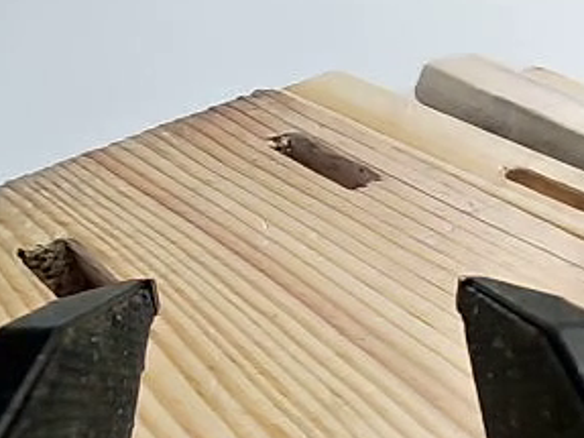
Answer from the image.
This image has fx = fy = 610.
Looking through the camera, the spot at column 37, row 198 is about 180 millimeters away.
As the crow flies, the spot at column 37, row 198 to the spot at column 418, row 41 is 260 millimeters.
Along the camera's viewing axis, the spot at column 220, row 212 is 184 millimeters out.
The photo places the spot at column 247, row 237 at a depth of 176 millimeters.
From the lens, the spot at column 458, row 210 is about 193 millimeters away.
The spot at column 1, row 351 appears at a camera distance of 68 millimeters.
